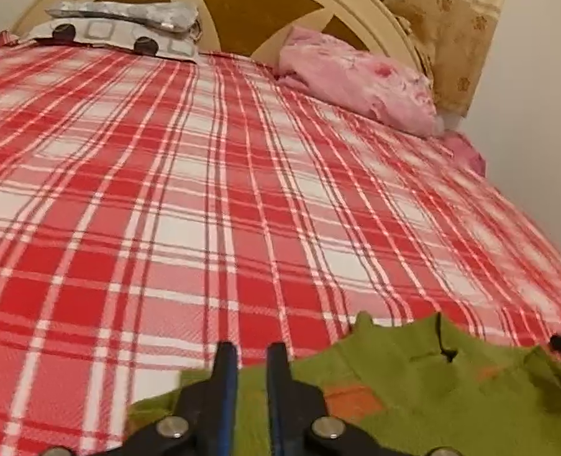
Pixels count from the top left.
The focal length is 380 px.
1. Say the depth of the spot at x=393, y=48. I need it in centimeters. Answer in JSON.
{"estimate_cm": 148.6}
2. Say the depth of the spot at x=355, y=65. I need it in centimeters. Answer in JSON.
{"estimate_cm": 120.8}
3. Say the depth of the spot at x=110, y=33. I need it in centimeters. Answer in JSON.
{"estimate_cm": 100.4}
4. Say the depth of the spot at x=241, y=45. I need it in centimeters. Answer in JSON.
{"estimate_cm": 141.9}
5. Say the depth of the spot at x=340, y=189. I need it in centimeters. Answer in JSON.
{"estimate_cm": 54.7}
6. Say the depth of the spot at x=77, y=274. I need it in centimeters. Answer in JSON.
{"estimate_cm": 24.4}
